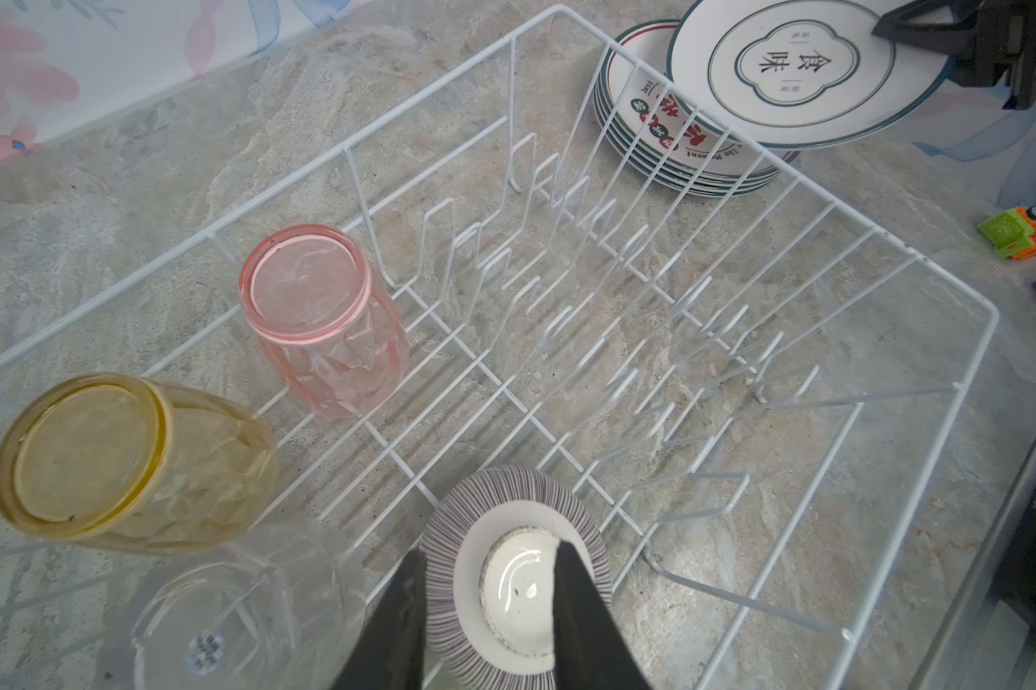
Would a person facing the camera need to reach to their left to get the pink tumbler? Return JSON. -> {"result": "no"}
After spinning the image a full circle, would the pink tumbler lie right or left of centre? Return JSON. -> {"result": "left"}
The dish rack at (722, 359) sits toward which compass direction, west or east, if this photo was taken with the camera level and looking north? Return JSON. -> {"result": "east"}
